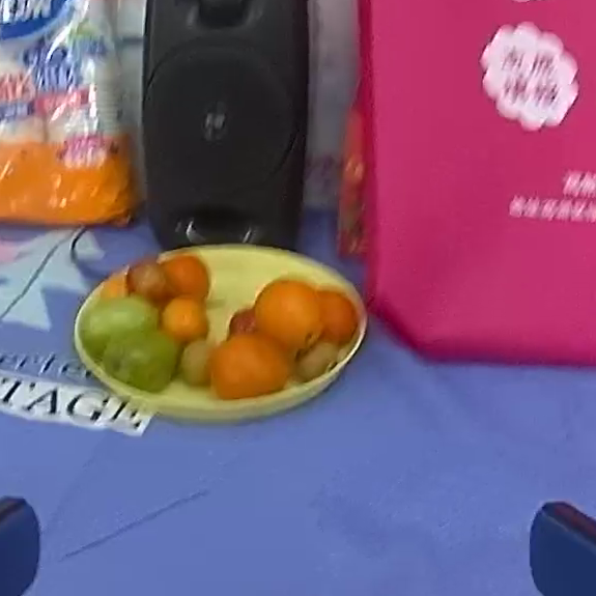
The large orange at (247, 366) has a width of 1.8 in.
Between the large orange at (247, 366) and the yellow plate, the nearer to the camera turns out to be the large orange.
